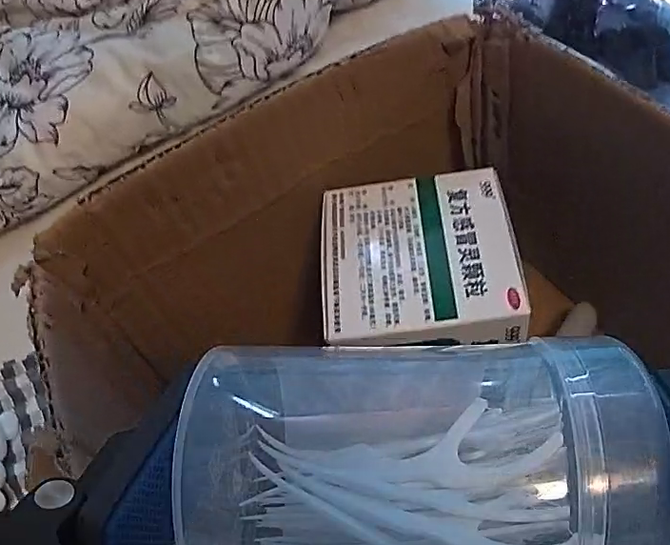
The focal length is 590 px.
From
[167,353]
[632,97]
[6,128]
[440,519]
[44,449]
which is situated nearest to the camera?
[440,519]

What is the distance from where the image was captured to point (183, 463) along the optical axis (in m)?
0.097

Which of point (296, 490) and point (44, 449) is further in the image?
point (44, 449)

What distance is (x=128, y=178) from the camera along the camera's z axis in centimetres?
20.4

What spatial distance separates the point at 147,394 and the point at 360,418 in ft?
0.549

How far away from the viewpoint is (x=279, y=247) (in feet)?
0.877

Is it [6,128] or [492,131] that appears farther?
[6,128]

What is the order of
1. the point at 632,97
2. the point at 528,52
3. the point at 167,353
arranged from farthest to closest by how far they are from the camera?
the point at 167,353
the point at 528,52
the point at 632,97

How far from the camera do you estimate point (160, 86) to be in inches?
16.23

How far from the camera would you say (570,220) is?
26.7cm

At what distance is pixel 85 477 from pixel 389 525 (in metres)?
0.050

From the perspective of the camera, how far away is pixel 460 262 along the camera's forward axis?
0.732 ft

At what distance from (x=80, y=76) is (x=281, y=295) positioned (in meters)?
0.262

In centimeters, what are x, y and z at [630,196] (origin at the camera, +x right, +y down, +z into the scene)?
(12.2, -3.0, 22.0)

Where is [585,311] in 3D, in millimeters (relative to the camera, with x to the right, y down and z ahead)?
(129, 22, 285)

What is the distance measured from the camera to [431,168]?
0.291m

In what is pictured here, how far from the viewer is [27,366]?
13.31 inches

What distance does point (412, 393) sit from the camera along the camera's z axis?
4.03 inches

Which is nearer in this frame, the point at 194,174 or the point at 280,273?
the point at 194,174

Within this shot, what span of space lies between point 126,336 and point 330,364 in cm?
16.5

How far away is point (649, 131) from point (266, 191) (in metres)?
0.155

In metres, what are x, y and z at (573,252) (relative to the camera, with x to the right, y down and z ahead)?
(0.119, -0.009, 0.277)

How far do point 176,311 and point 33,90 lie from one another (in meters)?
0.282
